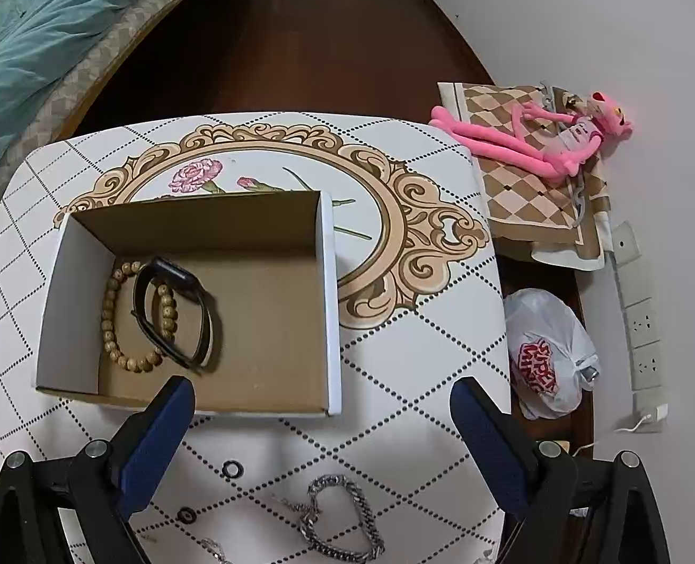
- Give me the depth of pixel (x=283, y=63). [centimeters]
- Roughly 101.7cm.
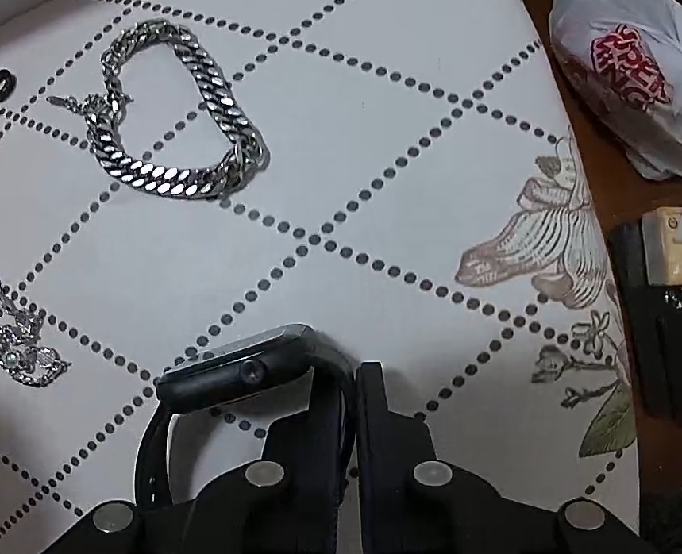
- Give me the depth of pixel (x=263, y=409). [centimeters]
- Roughly 13.5cm.
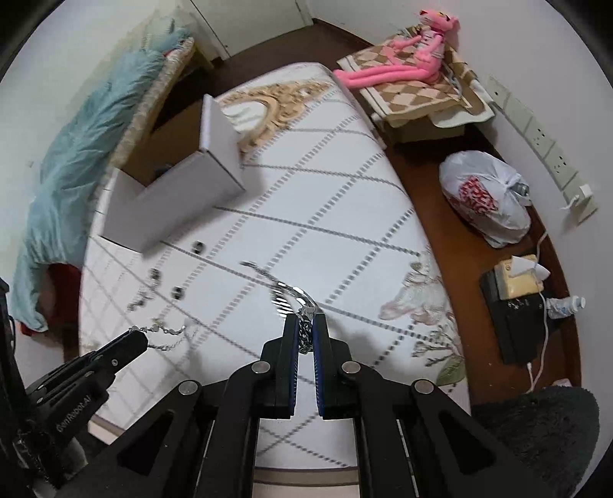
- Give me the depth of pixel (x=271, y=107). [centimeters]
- Roughly 27.2cm.
